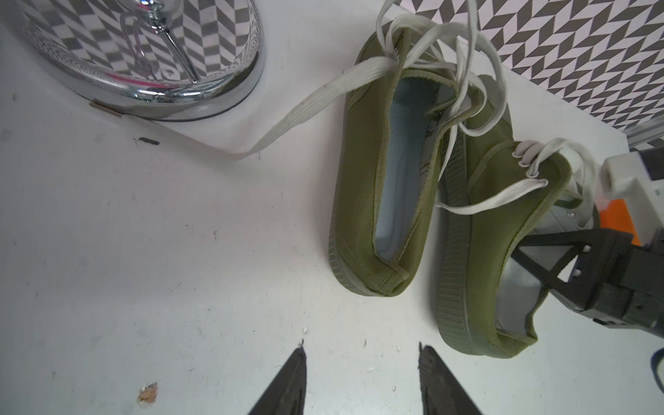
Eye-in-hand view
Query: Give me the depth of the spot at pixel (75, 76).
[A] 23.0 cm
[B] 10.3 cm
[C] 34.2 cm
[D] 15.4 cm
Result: [D] 15.4 cm
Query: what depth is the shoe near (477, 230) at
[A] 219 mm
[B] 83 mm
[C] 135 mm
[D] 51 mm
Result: [A] 219 mm
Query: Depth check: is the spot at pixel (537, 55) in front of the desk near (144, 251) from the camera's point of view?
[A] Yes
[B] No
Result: [B] No
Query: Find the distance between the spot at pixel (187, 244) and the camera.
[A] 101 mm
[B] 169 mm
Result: [B] 169 mm
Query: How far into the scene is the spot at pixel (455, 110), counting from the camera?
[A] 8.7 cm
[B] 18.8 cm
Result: [B] 18.8 cm
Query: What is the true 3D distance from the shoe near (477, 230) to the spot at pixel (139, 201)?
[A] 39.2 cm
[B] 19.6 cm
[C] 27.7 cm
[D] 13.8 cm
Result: [C] 27.7 cm
